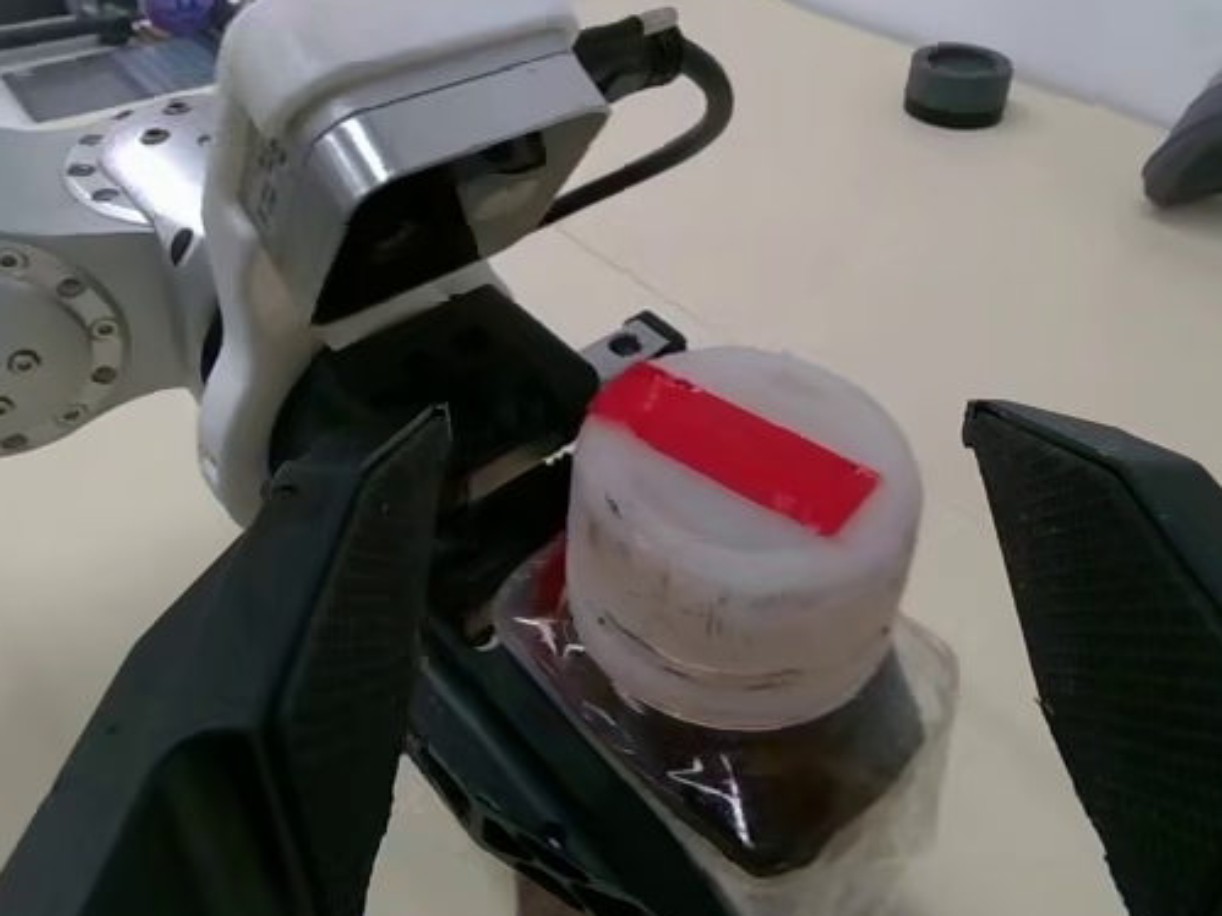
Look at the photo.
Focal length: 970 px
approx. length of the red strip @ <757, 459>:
31mm
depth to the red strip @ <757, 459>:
102mm
